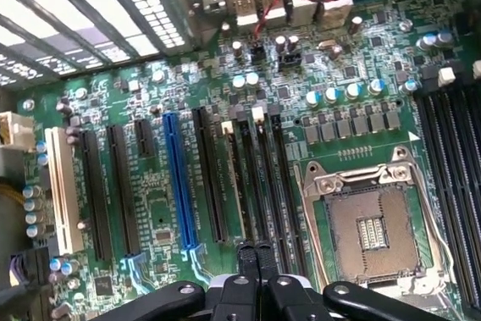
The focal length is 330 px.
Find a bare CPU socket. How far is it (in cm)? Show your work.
Location: (373, 229)
Opposite edges: (363, 190), (381, 279)
Size in pixels = sqrt((381 - 363)^2 + (279 - 190)^2) = 91 px
Physical size ≈ 5.6 cm
Depth = focal length * physical size / size in pixels = 330 * 5.6 / 91 = 20.3 cm
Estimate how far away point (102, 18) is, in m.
0.177
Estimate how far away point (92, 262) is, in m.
0.231
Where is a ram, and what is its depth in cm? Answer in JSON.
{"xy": [235, 179], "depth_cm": 22.0}
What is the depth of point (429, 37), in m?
0.209
